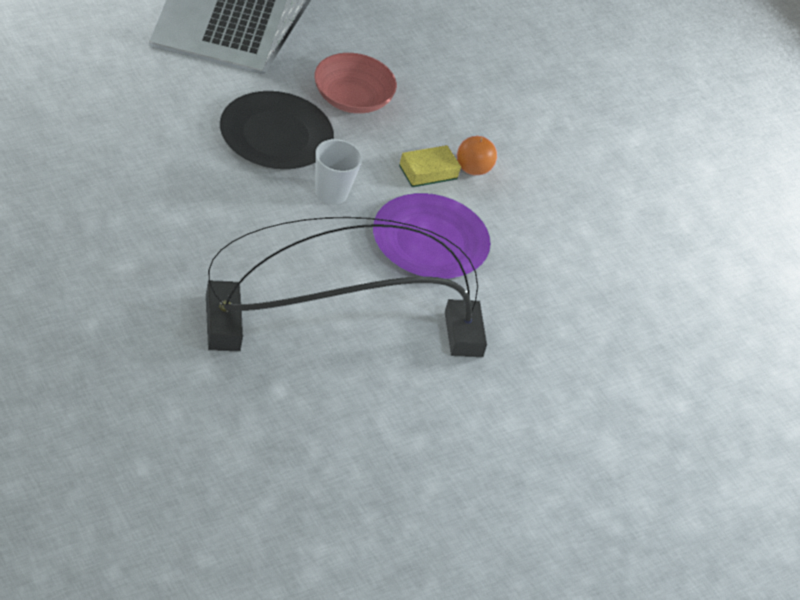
does the plate at 424,249 exceed 6.8 m in distance from the camera
True or false?
false
What's the range from the camera to the spot at 462,218? No need to be exact.
approximately 4.0 m
I'd like the distance from the camera to the bowl at 355,82. No need to be exact.
approximately 4.2 m
If I'm looking through this camera, how far away is the spot at 51,66? No need to be exact.
approximately 4.1 m
